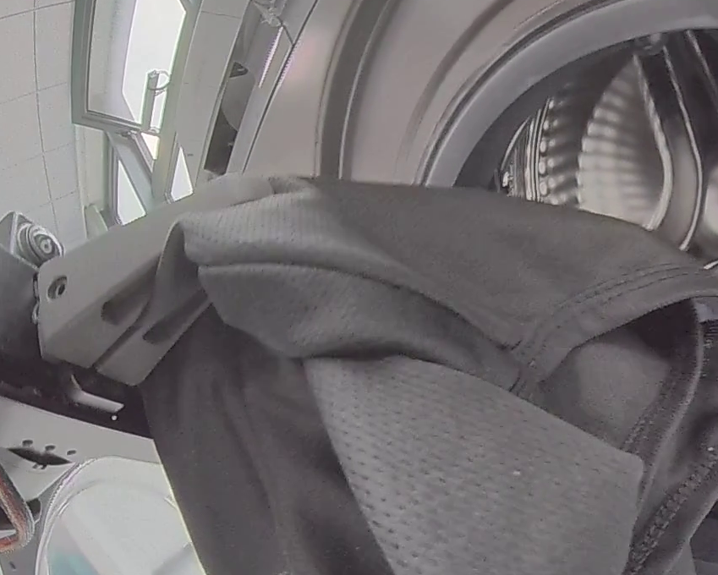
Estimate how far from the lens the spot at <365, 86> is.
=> Roughly 22.3 cm.
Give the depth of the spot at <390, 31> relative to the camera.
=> Roughly 19.7 cm.
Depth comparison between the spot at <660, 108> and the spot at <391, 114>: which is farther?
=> The spot at <660, 108>.
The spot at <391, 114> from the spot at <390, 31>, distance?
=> Roughly 4.1 cm.
